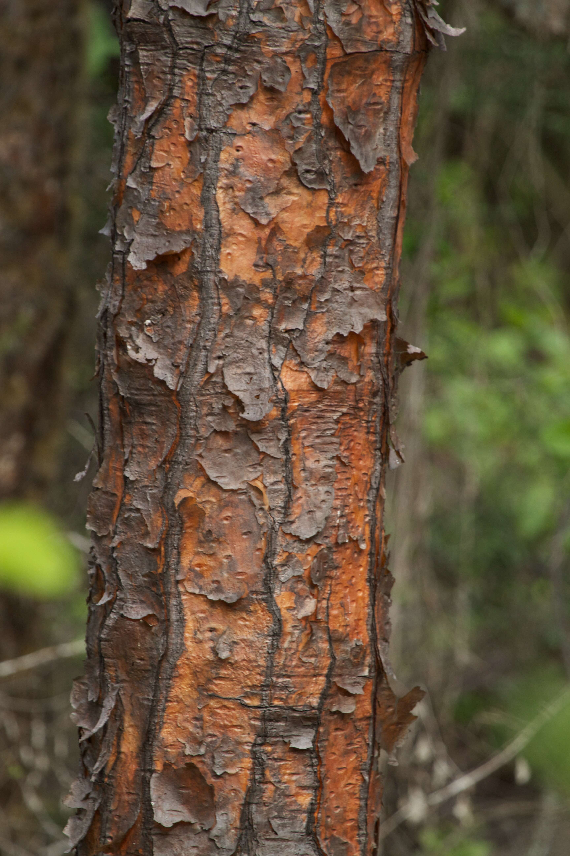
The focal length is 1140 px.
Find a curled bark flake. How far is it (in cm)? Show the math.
Pixel: (361, 104)
Endpoints: (357, 54), (367, 172)
Size in the image = sqrt((367 - 357)**2 + (172 - 54)**2) = 118 px
Actual size ~ 8.0 cm
Distance = focal length * actual size / size in the image = 1140 * 8.0 / 118 = 77.3 cm
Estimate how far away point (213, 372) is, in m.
0.764
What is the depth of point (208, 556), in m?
0.769
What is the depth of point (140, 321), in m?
0.774
